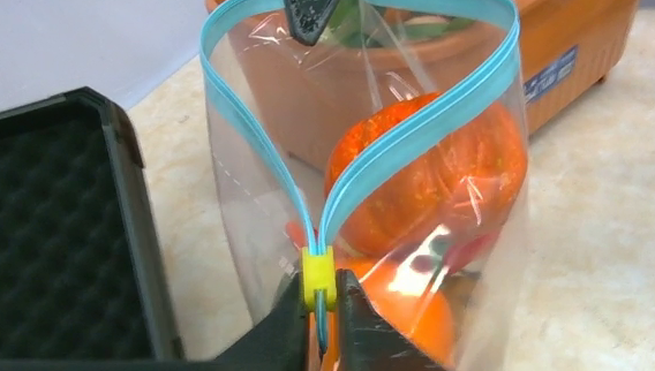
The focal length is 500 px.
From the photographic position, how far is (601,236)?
0.38m

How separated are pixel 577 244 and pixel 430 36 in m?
0.22

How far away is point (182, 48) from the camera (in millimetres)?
799

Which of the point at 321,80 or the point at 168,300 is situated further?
the point at 168,300

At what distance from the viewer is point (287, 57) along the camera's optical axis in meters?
0.27

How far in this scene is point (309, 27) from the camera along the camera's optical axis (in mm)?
248

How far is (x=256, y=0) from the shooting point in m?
0.24

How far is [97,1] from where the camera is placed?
0.66m

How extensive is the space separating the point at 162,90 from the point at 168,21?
12.6 cm

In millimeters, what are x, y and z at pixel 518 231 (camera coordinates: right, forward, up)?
(153, 398, -37)

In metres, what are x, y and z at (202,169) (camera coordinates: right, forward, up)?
(-0.137, 0.547, 0.016)

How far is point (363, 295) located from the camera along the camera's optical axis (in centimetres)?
12.1

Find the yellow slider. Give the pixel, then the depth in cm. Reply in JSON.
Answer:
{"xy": [317, 275], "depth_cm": 12.6}

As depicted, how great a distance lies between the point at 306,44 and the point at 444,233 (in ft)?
0.42

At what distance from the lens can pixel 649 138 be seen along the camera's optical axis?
17.68 inches

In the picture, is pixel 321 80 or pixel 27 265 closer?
pixel 321 80

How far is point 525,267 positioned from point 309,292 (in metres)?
0.29

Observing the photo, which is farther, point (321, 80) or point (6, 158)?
point (6, 158)
